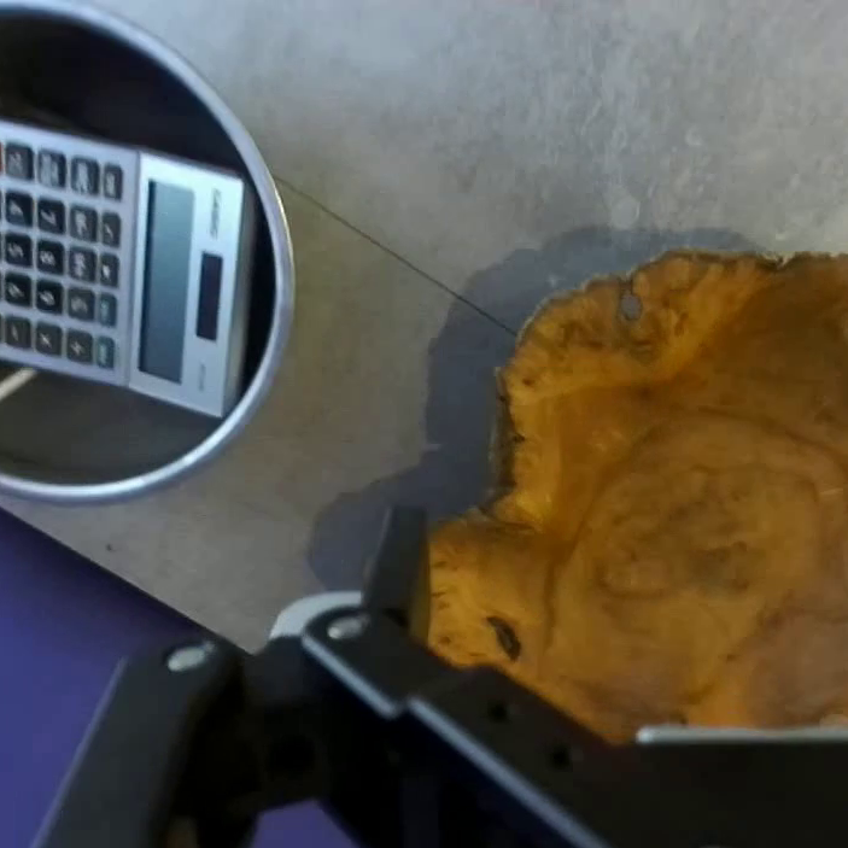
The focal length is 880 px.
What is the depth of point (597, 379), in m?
0.394
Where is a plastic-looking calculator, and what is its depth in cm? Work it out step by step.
Location: (91, 230)
Edge pixels: (60, 373), (113, 145)
Apparent span = √((113 - 60)² + (373 - 145)²) = 234 px
True span ≈ 9.9 cm
Depth = focal length · true span / apparent span = 880 · 9.9 / 234 = 37.2 cm
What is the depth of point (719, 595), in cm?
43.2
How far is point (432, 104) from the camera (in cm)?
40.6
